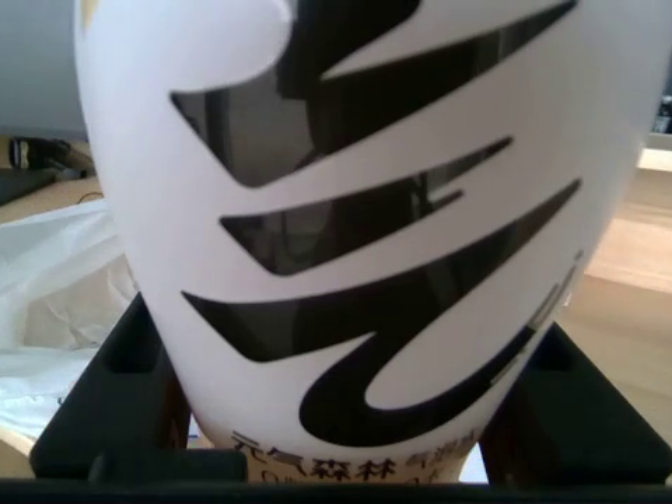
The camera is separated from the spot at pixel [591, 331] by 47.4cm.
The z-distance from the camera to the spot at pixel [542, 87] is 4.6cm.
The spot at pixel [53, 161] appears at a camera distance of 84.0cm.
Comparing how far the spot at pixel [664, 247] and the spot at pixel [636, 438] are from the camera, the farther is the spot at pixel [664, 247].
